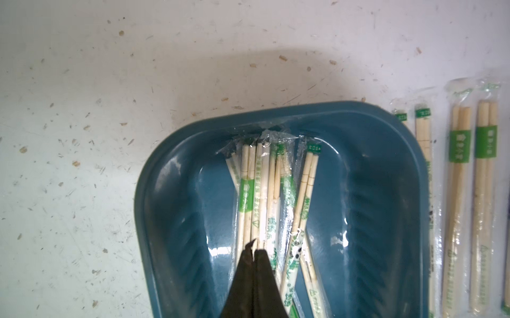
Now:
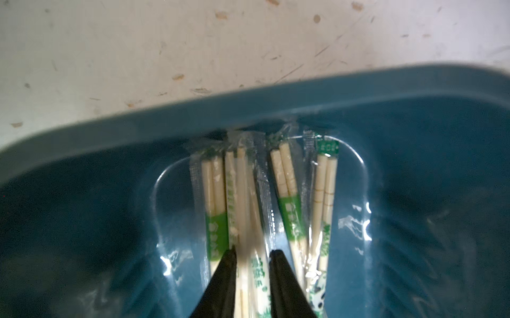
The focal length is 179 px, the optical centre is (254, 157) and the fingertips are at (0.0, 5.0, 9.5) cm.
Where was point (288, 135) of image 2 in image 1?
[291, 137]
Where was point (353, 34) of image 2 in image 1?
[330, 78]
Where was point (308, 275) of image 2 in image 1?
[292, 234]
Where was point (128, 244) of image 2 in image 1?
[184, 199]
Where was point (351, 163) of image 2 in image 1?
[332, 156]
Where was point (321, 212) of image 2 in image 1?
[305, 189]
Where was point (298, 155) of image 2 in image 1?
[294, 151]
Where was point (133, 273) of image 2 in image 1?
[185, 223]
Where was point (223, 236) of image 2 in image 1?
[251, 195]
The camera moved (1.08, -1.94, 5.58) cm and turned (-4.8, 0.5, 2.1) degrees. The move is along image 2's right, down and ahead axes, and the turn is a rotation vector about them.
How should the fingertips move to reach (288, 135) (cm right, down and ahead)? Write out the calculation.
In image 1: (291, 137)
Lens distortion: small
Without the rotation = (291, 137) rotated by (4.8, -0.5, -2.1) degrees = (289, 120)
Shift in y = 120 - 135 = -15 px
Pixels from centre = 120 - 157 = -37 px
Depth = (focal length * move down - pixels from centre * move ahead) / shift = (179 * (-1.94) - (-37) * 5.58) / (-15) = (-347.26 - (-206.46)) / (-15) = -140.8 / (-15) = 9.4 cm
Right of the camera = (x - centre x) * depth / focal length = (288 - 254) * 9.4 / 179 = 1.8 cm
Down from the camera = (y - centre y) * depth / focal length = (135 - 157) * 9.4 / 179 = -1.2 cm
From the fingertips = (right, down, depth) - fingertips = (1.8, -1.2, 9.4) - (0.0, 5.0, 9.5) = (1.8, -6.2, -0.1) cm
Would the fingertips close on that exact spot? no
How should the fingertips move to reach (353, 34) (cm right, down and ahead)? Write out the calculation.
In image 1: (330, 78)
Lens distortion: small
Without the rotation = (330, 78) rotated by (4.8, -0.5, -2.1) degrees = (328, 57)
Shift in x = 328 - 353 = -25 px
Pixels from centre = 328 - 254 = 74 px
Depth = (focal length * move right - pixels from centre * move ahead) / shift = (179 * 1.08 - 74 * 5.58) / (-25) = (193.32 - 412.92) / (-25) = -219.6 / (-25) = 8.8 cm
Right of the camera: about 4.9 cm
Down from the camera: about -5.7 cm
From the fingertips = (right, down, depth) - fingertips = (4.9, -5.7, 8.8) - (0.0, 5.0, 9.5) = (4.9, -10.7, -0.7) cm
Would the fingertips close on that exact spot? no
